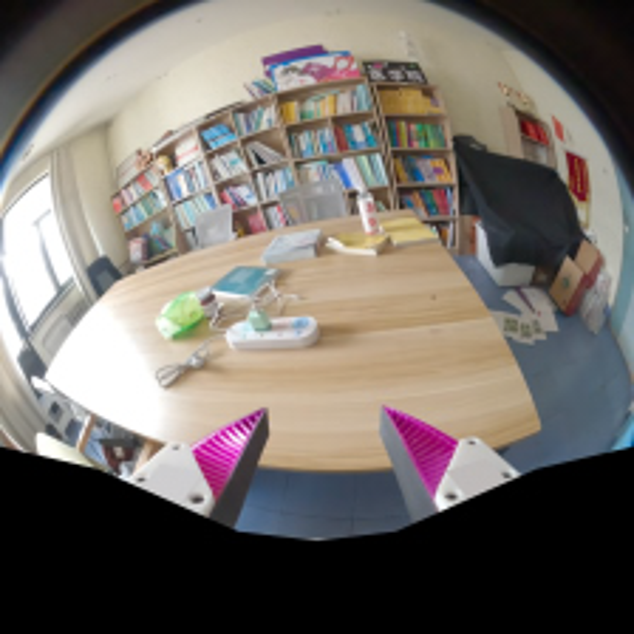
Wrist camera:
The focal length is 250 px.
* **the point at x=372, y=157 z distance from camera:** 173.0 cm
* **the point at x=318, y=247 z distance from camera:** 94.6 cm
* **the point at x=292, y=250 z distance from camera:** 90.1 cm
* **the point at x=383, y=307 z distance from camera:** 59.1 cm
